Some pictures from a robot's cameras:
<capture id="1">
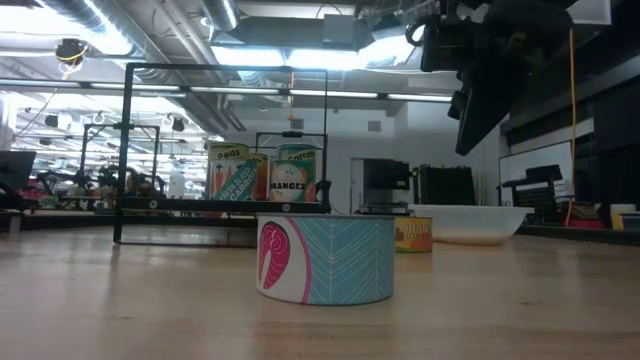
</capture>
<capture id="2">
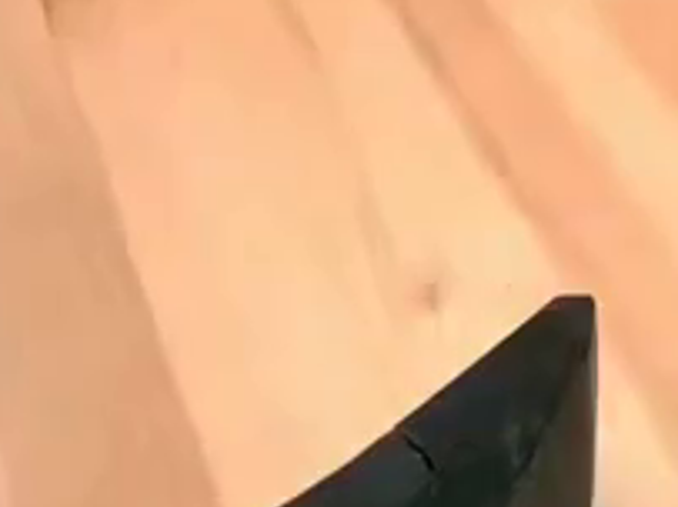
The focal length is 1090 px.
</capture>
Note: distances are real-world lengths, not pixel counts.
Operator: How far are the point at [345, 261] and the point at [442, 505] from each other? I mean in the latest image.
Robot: approx. 0.224 m
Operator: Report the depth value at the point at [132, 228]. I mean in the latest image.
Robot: approx. 0.324 m
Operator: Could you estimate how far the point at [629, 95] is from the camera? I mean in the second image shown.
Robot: approx. 0.275 m
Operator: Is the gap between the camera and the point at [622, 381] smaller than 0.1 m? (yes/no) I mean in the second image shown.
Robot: no
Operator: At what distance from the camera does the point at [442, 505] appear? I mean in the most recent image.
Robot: approx. 0.066 m
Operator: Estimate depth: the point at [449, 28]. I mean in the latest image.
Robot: approx. 0.308 m
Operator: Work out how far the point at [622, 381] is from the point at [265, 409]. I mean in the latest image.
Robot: approx. 0.089 m
